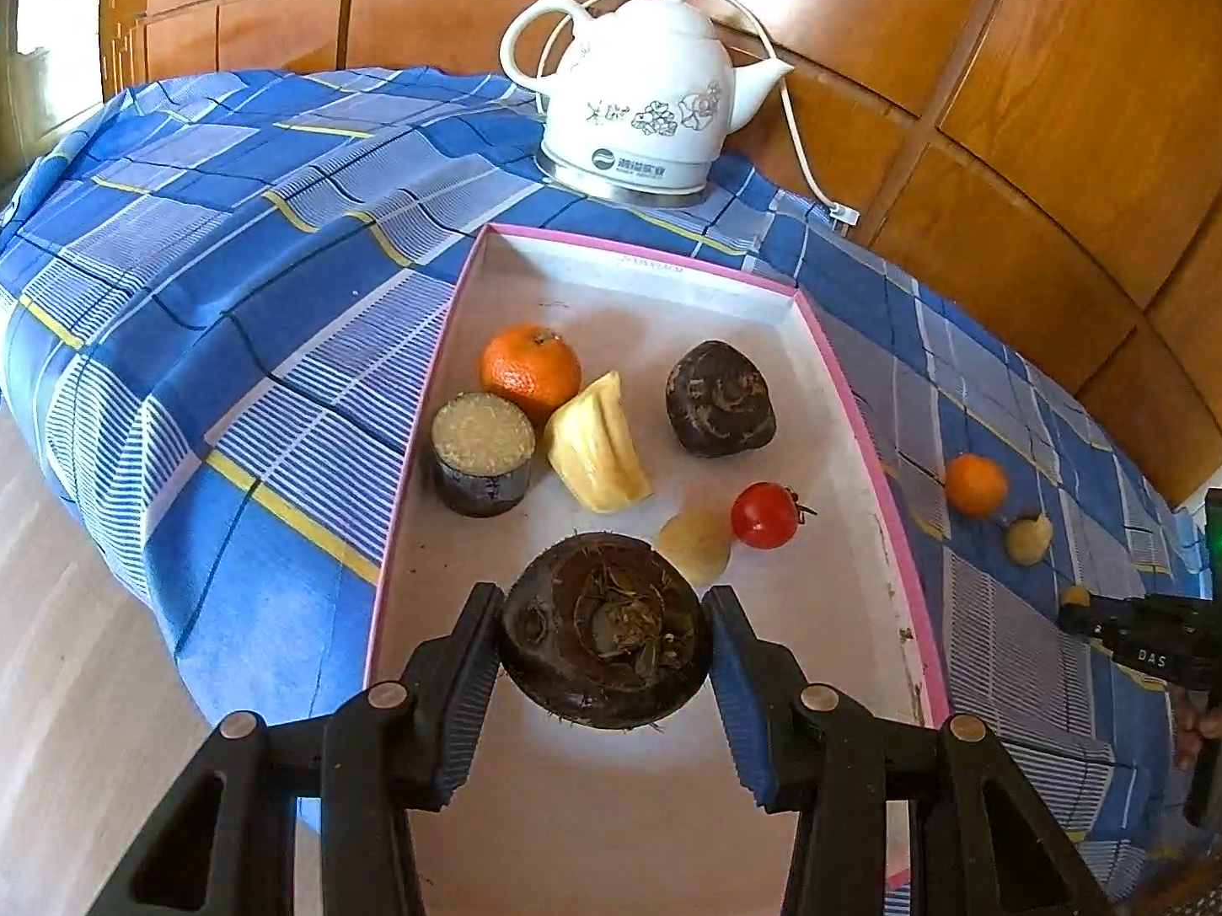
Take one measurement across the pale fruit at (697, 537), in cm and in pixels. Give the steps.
Actual span ≈ 2.5 cm
Edge pixels: (675, 515), (727, 567)
Span in pixels = √((727 - 675)² + (567 - 515)²) = 74 px
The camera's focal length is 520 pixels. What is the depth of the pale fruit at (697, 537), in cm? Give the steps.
Depth = focal length × actual span / span in pixels = 520 × 2.5 / 74 = 17.6 cm
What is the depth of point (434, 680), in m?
0.081
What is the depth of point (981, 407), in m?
0.346
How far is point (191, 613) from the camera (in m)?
0.142
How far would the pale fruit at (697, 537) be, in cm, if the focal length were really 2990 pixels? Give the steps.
Depth = focal length × actual span / span in pixels = 2990 × 2.5 / 74 = 101.0 cm
